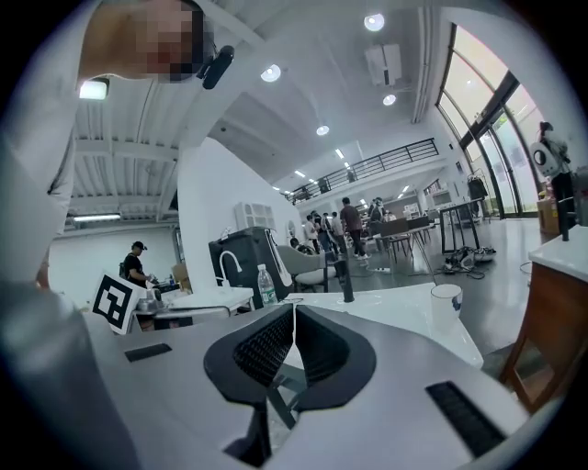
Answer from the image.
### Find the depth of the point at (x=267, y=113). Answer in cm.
399 cm.

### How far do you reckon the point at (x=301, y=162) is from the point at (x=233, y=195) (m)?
~4.67 m

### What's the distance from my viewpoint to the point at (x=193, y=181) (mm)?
It's about 1384 mm away.

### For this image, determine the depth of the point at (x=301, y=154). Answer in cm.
586 cm from the camera.

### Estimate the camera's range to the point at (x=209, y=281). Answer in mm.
About 1338 mm.

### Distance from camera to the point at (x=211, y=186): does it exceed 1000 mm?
Yes.

